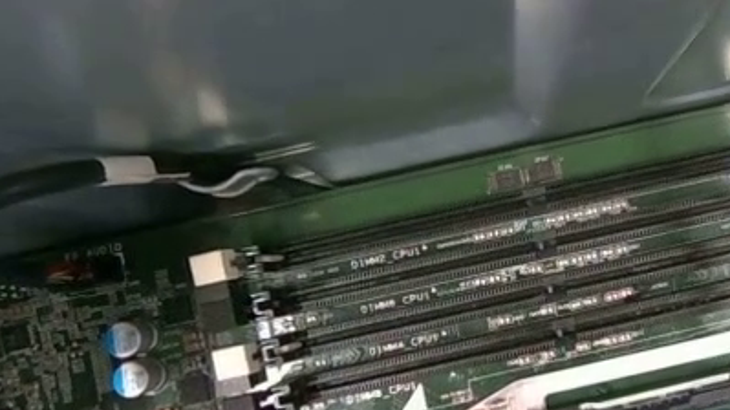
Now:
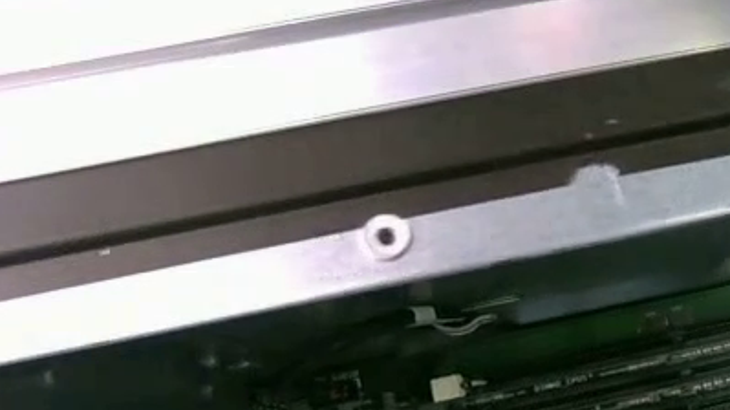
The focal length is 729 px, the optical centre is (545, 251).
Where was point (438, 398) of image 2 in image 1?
[202, 279]
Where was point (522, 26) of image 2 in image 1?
out of view
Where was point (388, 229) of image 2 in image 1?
out of view
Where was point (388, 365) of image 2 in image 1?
[160, 235]
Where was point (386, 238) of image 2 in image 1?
out of view
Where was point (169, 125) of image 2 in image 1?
out of view
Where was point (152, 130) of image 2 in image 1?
out of view
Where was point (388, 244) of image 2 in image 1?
out of view
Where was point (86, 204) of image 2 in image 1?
out of view
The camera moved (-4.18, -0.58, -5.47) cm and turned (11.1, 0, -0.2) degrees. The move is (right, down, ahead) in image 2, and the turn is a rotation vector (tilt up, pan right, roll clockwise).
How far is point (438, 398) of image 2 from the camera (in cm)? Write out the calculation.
Same point in image 1: (202, 279)
Lens distortion: small
Corrected for the turn = (202, 279) rotated by (-11.1, 0, 0.2) degrees = (193, 422)
Parallax in x = 193 - 438 = -245 px
Pixels from centre = 193 - 545 = -352 px
Depth = (focal length * move right - pixels from centre * move ahead) / parallax = (729 * (-4.18) - (-352) * (-5.47)) / (-245) = (-3047.22 - 1925.44) / (-245) = -4972.66 / (-245) = 20.3 cm
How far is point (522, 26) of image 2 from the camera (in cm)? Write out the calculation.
Same point in image 1: out of view, so can't triangulate
Depth by eye ≈ 26.8 cm
